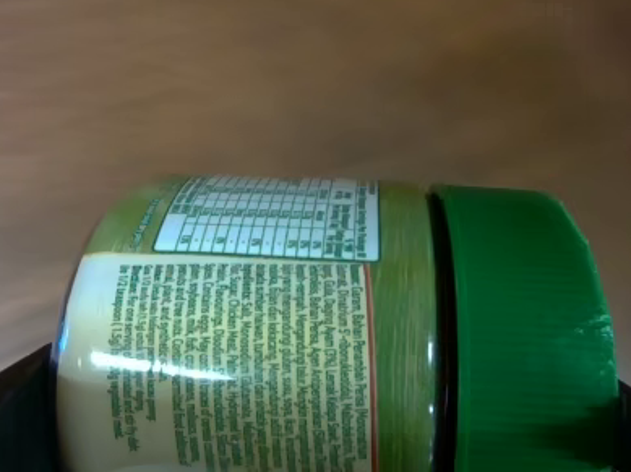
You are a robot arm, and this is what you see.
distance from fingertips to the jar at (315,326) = 27 millimetres
